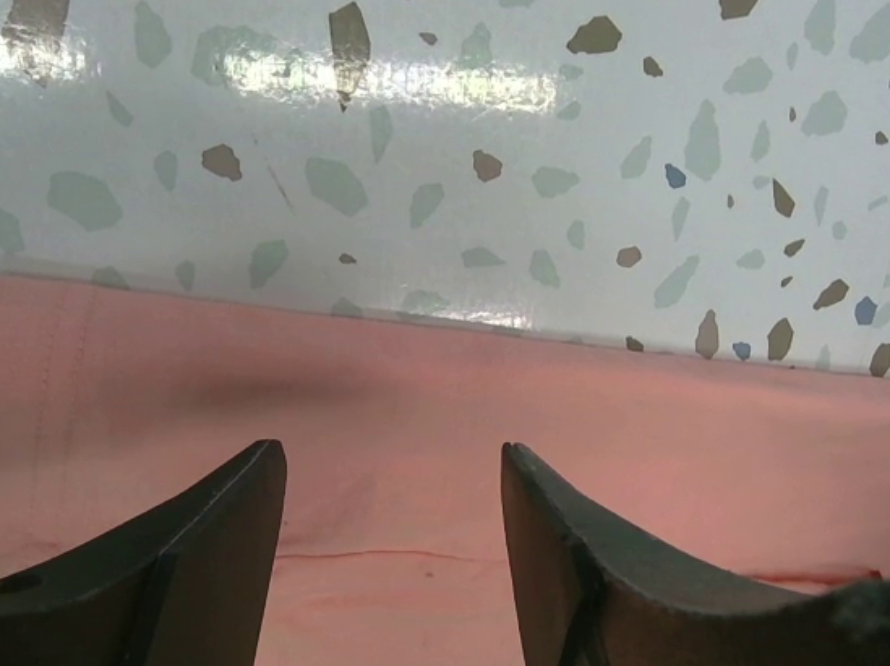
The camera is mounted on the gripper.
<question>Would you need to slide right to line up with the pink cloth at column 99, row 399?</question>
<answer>nope</answer>
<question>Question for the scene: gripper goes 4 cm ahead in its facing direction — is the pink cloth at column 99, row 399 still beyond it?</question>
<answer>nope</answer>
